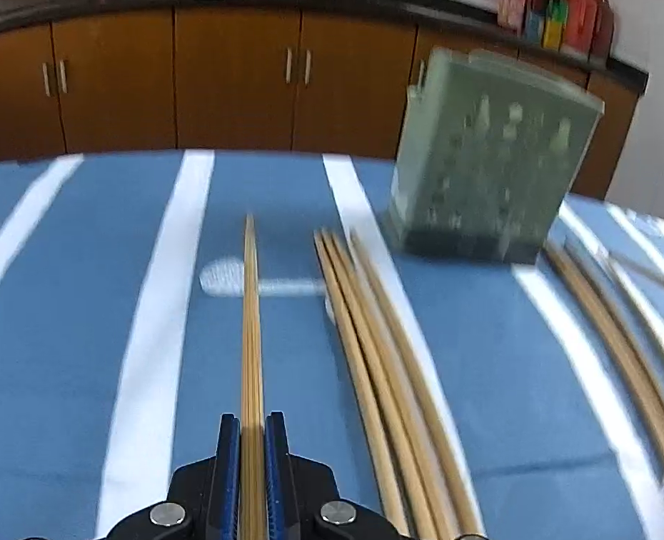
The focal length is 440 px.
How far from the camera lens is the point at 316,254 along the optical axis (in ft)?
0.969

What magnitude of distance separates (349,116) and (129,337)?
134.3cm

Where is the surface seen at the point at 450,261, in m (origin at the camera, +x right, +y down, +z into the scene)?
(0.087, -0.008, 0.318)

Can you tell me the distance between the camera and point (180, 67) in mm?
1193

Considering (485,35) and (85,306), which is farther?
(485,35)

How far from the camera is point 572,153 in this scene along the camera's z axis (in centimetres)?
27.5

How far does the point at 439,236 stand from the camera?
308mm

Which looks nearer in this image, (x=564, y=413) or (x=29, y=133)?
(x=564, y=413)

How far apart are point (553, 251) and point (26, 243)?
422 millimetres

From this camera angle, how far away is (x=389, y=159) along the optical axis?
5.094 ft

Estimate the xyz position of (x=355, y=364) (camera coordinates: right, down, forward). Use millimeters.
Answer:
(12, 47, 216)

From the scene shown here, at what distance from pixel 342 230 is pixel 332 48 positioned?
115.2cm

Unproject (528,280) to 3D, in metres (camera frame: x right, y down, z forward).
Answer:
(0.154, 0.005, 0.320)

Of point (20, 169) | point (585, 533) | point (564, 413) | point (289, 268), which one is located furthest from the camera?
point (20, 169)

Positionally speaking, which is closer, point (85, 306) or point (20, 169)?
point (85, 306)

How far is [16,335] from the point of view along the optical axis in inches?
7.58

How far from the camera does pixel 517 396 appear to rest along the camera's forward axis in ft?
0.730

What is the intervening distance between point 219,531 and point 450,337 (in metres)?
0.205

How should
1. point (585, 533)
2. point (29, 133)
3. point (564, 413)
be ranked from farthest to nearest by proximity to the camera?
point (29, 133)
point (564, 413)
point (585, 533)

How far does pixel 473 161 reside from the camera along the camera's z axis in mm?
273

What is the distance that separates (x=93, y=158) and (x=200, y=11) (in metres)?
0.995

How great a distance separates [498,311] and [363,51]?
1.247m

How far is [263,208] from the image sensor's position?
1.094 ft
